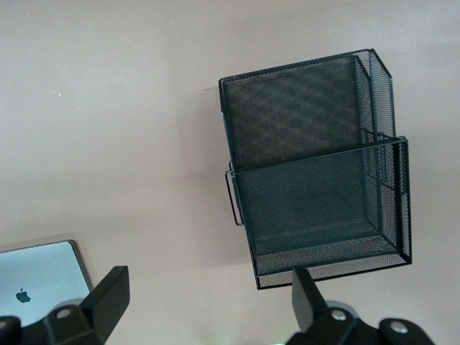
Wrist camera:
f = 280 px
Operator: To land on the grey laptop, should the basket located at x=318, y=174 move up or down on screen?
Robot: down
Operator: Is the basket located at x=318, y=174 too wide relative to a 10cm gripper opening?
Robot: yes
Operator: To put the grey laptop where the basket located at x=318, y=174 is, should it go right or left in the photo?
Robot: right
